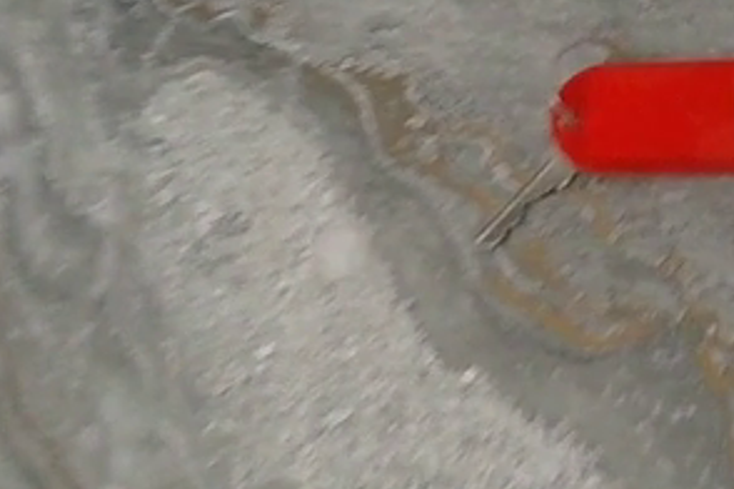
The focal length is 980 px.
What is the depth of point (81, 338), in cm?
22.6
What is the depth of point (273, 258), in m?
0.213
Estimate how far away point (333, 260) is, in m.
0.209
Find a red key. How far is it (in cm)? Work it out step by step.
Pixel: (660, 116)
Endpoints: (680, 60), (685, 175)
Apparent size = sqrt((685 - 680)^2 + (175 - 60)^2) = 115 px
Actual size: about 2.2 cm
Depth = focal length * actual size / apparent size = 980 * 2.2 / 115 = 18.7 cm
